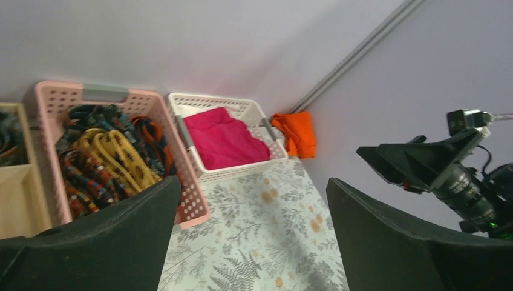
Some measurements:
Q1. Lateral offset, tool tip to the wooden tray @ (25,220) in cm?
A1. 32.3 to the left

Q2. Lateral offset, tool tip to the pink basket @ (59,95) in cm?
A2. 33.1 to the left

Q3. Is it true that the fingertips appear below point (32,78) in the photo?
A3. yes

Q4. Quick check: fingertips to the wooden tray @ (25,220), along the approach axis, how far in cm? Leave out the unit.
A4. 7.2

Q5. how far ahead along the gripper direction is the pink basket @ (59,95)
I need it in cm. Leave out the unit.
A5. 26.3

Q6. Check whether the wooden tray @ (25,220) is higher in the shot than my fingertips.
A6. no

